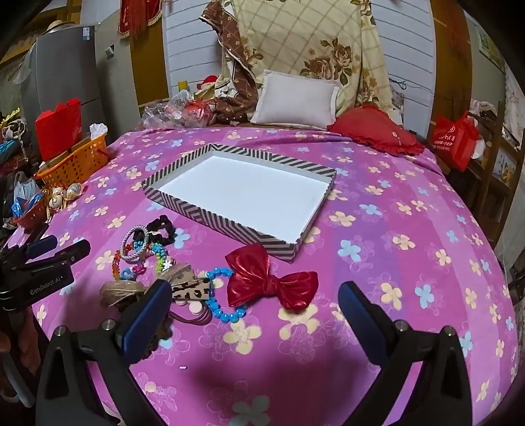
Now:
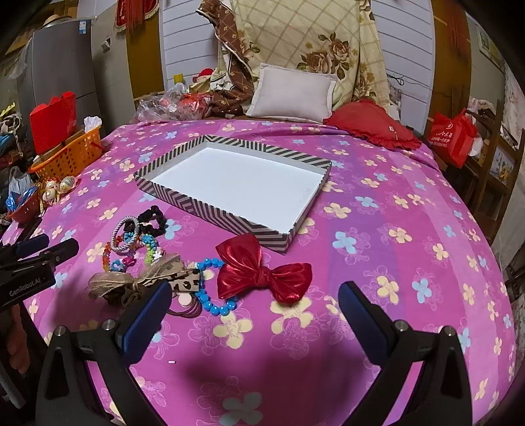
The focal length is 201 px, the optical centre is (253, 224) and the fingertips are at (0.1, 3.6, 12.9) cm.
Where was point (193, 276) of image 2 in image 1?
[203, 285]
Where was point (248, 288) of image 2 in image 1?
[256, 297]
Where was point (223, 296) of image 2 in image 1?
[233, 304]
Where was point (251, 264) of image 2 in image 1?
[259, 273]
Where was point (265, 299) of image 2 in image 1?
[274, 306]
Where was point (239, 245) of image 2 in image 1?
[247, 255]
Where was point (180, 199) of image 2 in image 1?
[188, 209]
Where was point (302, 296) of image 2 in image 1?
[308, 303]
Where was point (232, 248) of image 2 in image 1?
[241, 258]
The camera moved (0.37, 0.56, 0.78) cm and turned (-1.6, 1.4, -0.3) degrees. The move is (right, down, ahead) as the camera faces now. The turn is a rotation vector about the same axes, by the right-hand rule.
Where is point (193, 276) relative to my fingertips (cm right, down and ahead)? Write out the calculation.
In image 1: (203, 285)
Lens distortion: small
Without the rotation = (203, 285) rotated by (1.6, -1.4, 0.3) degrees = (198, 279)
Parallax in x = 198 − 193 = 5 px, too small to triangulate
Estimated depth ≈ 20.0 cm
Right of the camera ≈ -6.3 cm
Down from the camera ≈ 5.5 cm
Offset = (right, down, depth) − fingertips = (-6.3, 5.5, 20.0) − (0.1, 3.6, 12.9) = (-6.4, 1.9, 7.1) cm
Is that point where the fingertips would close? no
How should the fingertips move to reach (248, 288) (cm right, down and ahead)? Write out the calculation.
In image 1: (256, 297)
Lens distortion: small
Without the rotation = (256, 297) rotated by (1.6, -1.4, 0.3) degrees = (251, 291)
Parallax in x = 251 − 248 = 3 px, too small to triangulate
Estimated depth ≈ 20.9 cm
Right of the camera ≈ -0.6 cm
Down from the camera ≈ 7.0 cm
Offset = (right, down, depth) − fingertips = (-0.6, 7.0, 20.9) − (0.1, 3.6, 12.9) = (-0.7, 3.4, 8.0) cm
Is that point where the fingertips would close? no
